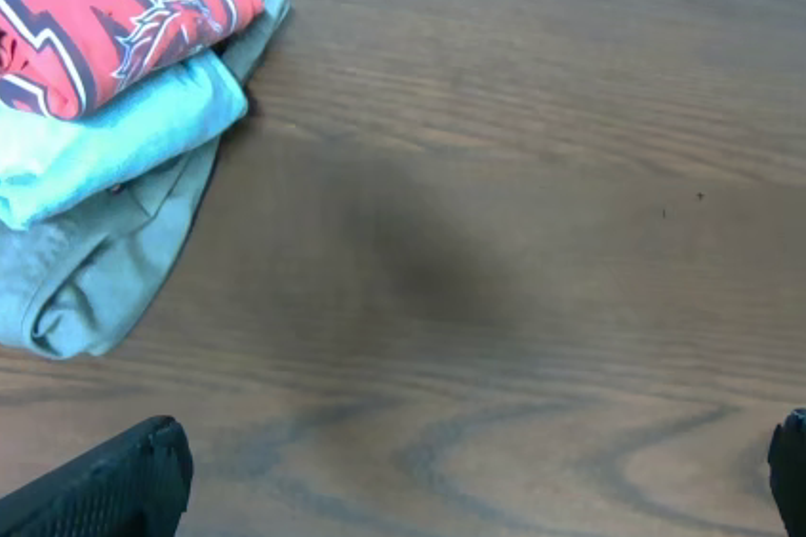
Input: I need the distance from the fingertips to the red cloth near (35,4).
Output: Looks like 285 millimetres.
